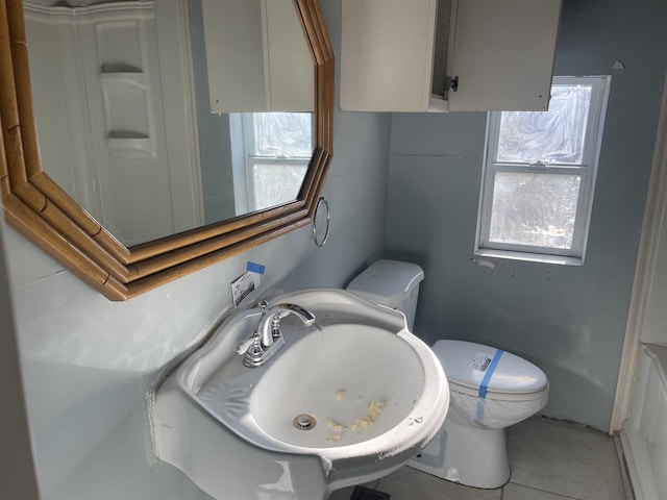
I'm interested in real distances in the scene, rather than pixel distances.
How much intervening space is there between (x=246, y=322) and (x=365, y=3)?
1.00 m

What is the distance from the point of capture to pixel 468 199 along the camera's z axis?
7.45 feet

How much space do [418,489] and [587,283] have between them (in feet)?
3.71

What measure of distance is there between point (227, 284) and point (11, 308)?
87cm

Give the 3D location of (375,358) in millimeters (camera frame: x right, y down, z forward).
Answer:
(106, 274, 1253)

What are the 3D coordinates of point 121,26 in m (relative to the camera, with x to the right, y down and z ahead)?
(-0.34, -0.35, 0.79)

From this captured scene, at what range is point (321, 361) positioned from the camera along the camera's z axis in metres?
1.26

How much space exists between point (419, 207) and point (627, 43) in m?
1.04

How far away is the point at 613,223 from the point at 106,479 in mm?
2039

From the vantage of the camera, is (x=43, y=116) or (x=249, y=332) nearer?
(x=43, y=116)

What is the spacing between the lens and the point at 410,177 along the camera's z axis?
2.35 m

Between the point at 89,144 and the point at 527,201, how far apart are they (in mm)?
2022

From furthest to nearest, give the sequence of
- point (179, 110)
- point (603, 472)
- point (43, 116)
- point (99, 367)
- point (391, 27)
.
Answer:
1. point (603, 472)
2. point (391, 27)
3. point (179, 110)
4. point (99, 367)
5. point (43, 116)

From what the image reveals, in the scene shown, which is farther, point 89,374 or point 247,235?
point 247,235

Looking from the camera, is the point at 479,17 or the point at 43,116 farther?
the point at 479,17

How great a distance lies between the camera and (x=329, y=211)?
1.68 m

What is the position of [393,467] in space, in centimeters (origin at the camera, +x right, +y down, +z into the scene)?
(10, 36, 81)

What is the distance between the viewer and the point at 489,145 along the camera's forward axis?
2.28 metres

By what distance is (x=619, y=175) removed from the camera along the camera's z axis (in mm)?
2023

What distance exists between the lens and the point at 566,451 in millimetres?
2178

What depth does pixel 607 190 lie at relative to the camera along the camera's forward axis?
80.8 inches

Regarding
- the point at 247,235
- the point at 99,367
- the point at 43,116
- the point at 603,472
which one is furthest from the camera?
the point at 603,472

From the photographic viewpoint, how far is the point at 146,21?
0.84 metres
